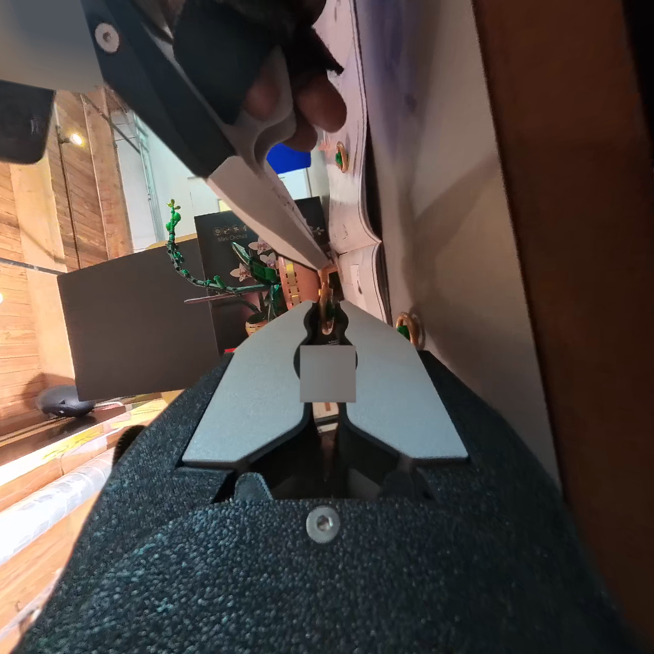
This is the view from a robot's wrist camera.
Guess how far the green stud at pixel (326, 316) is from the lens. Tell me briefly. 12.6 centimetres.
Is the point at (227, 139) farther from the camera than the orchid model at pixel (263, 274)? no
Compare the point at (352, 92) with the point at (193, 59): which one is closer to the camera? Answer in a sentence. The point at (193, 59) is the nearer one.
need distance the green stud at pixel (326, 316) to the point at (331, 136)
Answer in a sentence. It's about 20.0 centimetres.
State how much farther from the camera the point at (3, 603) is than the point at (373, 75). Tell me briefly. Estimated 205.8 centimetres.
